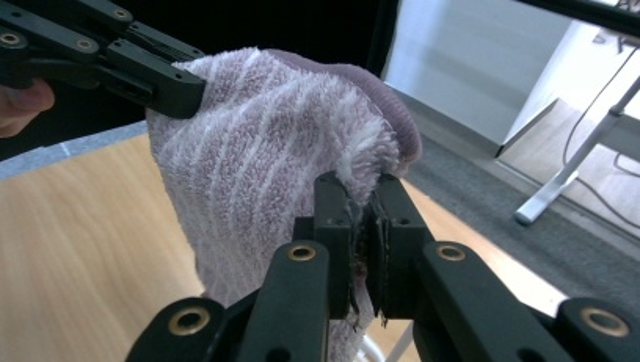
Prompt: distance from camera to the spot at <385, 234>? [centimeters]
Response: ~7.7 centimeters

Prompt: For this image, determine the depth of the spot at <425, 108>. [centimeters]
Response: ~175.8 centimeters

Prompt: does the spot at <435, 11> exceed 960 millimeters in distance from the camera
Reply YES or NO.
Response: YES

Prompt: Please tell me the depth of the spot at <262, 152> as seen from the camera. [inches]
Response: ~4.8 inches

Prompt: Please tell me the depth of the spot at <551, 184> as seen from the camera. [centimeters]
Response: ~146.6 centimeters

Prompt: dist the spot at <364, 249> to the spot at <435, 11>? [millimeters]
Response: ~1698 millimeters

